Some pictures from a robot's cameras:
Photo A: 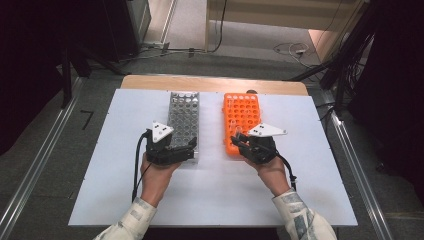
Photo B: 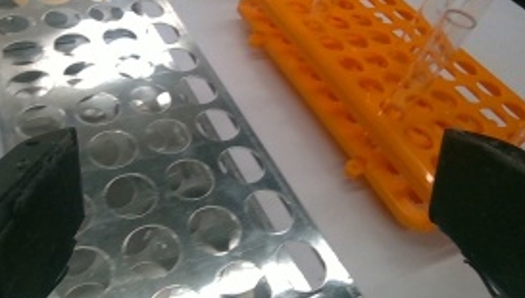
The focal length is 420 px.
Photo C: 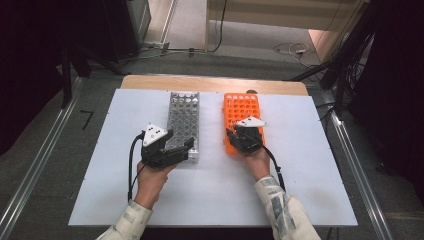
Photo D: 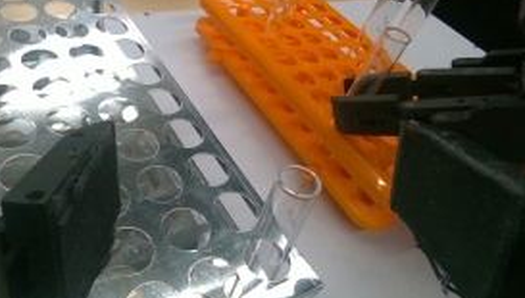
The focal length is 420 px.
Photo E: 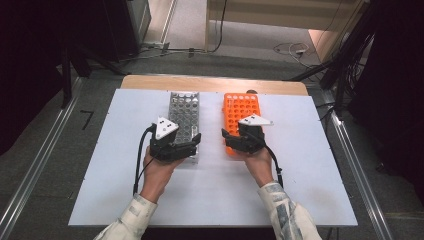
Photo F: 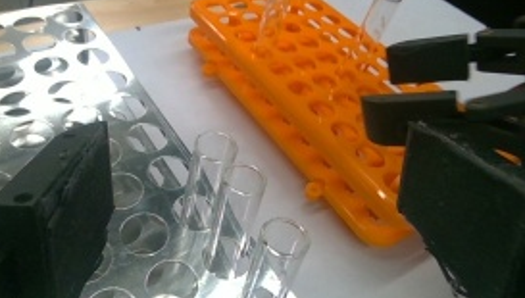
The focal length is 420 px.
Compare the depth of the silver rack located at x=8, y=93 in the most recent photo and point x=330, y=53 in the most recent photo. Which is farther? Point x=330, y=53 in the most recent photo.
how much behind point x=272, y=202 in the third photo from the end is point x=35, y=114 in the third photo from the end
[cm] 3 cm.
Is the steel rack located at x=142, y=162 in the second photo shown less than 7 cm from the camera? Nope.
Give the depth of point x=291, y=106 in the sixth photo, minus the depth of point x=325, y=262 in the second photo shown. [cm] 12 cm.
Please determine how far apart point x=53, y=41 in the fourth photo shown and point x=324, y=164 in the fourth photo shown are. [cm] 18 cm.
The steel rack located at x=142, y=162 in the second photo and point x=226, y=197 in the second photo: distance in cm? 3 cm.
